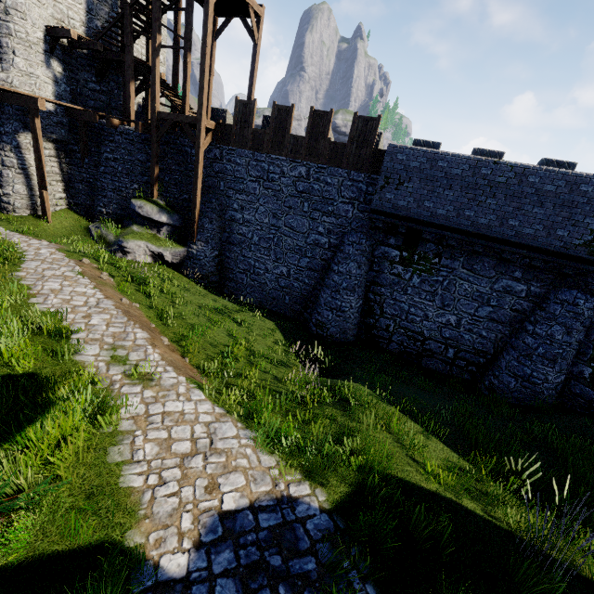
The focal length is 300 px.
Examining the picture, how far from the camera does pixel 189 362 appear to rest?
28.8 ft

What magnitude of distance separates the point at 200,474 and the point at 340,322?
979 centimetres

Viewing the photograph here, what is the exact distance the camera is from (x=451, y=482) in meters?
5.91

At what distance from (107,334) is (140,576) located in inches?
223

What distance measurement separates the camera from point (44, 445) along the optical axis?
4434 mm

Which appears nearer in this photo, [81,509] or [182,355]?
[81,509]

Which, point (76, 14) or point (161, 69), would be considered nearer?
point (76, 14)

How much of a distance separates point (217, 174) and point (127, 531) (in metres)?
15.6

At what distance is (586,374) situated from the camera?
10828 millimetres

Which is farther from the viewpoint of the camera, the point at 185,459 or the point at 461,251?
the point at 461,251

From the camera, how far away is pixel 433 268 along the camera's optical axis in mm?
12906

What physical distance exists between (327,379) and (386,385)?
2.00 m

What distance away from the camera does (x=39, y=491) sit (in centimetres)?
391

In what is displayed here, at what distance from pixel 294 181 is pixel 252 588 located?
14.1 meters

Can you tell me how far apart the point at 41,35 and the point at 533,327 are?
26.7 meters

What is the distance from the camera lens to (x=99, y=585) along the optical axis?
10.8ft

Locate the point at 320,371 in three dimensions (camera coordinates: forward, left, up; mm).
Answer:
(11477, -915, -2887)

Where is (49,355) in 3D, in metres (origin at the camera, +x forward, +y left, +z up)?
(6.53, 5.44, -1.28)

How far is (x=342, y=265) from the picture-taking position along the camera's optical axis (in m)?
13.6

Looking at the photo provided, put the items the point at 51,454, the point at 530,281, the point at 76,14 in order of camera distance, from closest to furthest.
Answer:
the point at 51,454, the point at 530,281, the point at 76,14

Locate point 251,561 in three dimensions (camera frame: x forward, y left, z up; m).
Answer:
(3.86, 0.60, -3.44)

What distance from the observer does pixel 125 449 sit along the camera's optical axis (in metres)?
4.93

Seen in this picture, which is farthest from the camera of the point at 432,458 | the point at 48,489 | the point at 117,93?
the point at 117,93
